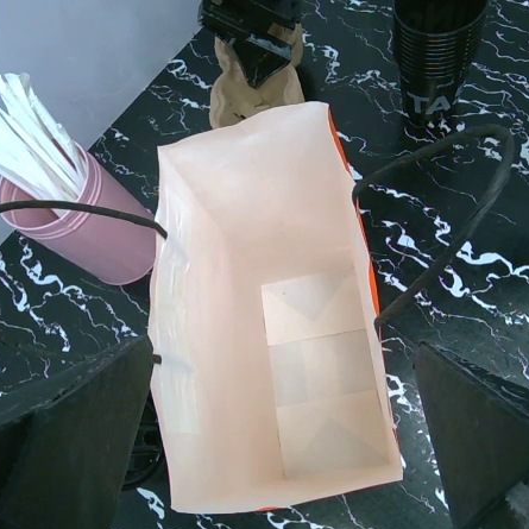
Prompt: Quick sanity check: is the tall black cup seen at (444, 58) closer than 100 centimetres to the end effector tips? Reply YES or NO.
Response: YES

